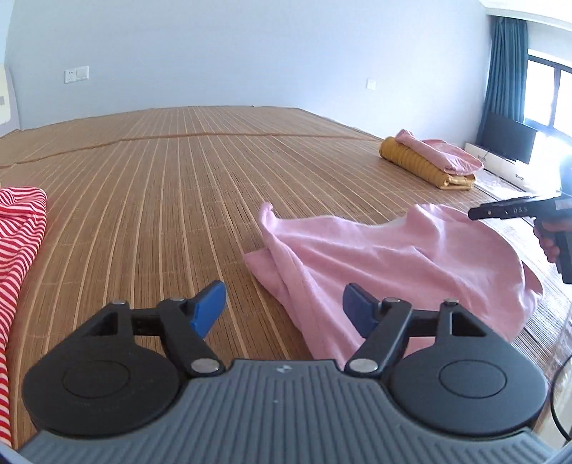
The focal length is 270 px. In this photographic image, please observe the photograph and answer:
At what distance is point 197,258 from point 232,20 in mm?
1662

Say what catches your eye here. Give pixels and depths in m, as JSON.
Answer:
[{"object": "pink cloth", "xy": [386, 264], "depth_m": 0.244}]

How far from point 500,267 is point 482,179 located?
7.953 ft

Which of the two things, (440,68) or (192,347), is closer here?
(192,347)

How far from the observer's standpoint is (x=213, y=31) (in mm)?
1277

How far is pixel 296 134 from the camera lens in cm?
87.8

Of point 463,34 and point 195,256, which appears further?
point 463,34

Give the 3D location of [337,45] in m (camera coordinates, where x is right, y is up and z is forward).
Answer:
(0.380, 1.297, 1.595)

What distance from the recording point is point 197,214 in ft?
1.092

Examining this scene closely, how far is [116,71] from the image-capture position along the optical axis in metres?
1.174

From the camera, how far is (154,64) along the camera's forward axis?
4.122 feet

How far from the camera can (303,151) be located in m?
0.672

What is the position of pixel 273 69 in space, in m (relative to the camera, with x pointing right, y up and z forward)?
(-0.077, 1.019, 1.551)

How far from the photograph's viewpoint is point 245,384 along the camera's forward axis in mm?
54

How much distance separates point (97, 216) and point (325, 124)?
3.523ft

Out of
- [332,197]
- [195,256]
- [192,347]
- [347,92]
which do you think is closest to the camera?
[192,347]

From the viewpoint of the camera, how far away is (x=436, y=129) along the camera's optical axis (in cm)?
236.3

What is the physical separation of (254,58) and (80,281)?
168.7 cm
